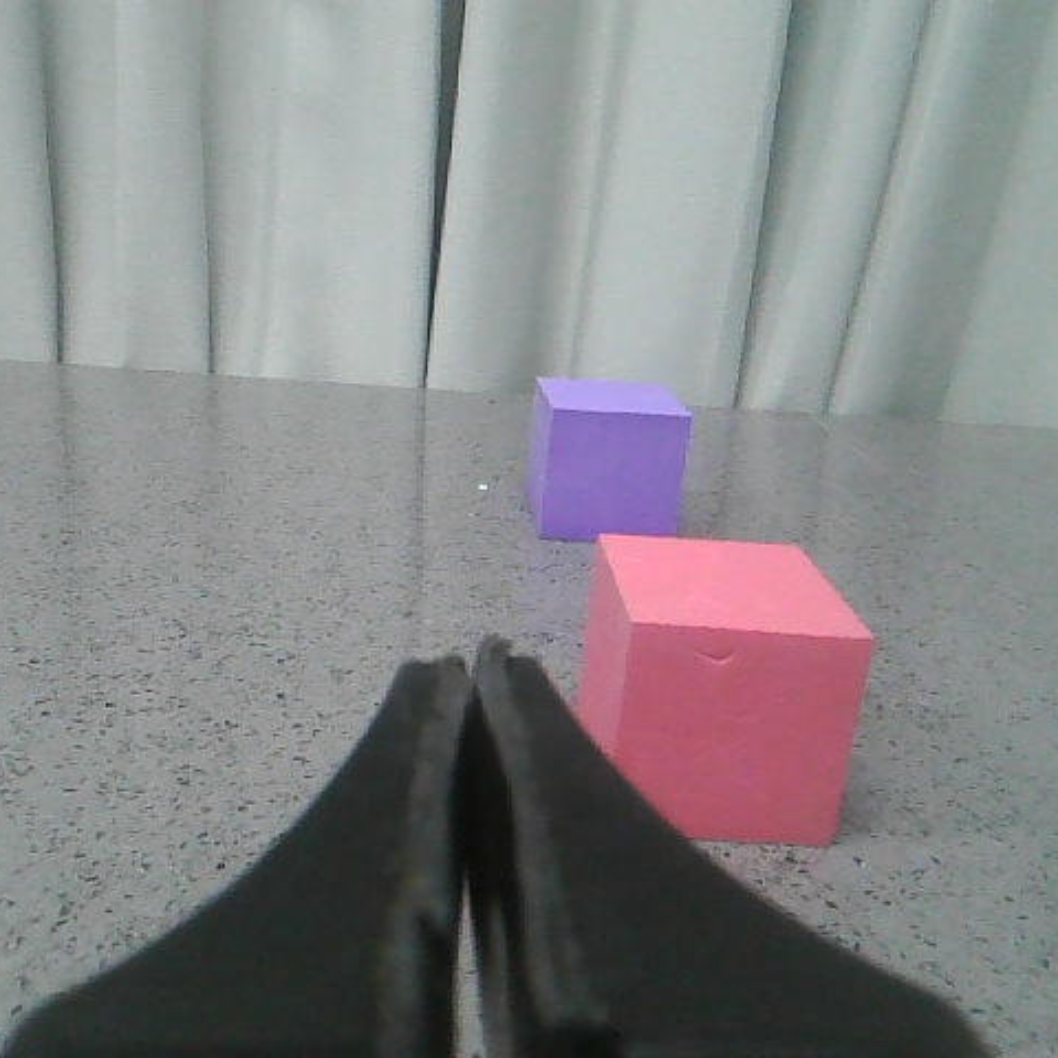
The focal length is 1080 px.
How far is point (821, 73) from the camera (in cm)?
68.1
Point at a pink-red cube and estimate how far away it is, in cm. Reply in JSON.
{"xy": [726, 660], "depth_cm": 26.1}
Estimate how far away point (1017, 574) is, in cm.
47.7
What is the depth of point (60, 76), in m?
0.667
